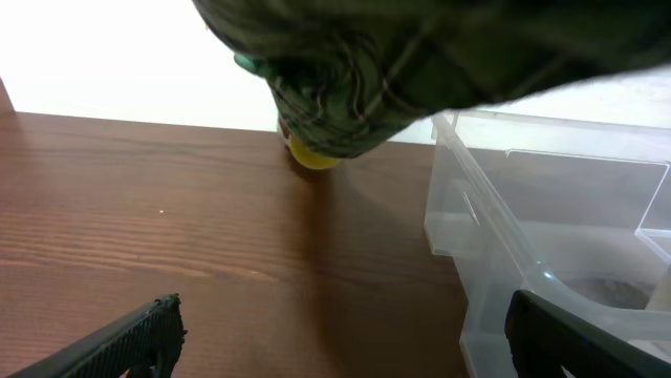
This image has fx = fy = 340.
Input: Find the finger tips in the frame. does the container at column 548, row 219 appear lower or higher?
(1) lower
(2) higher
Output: (2) higher
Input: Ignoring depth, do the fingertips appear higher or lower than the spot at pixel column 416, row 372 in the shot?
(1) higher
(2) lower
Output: (1) higher
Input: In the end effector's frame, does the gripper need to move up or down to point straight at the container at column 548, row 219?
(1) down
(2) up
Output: (1) down
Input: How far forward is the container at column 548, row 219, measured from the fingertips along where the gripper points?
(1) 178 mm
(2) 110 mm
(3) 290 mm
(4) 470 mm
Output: (3) 290 mm
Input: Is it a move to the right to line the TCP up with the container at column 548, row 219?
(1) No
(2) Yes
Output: (2) Yes
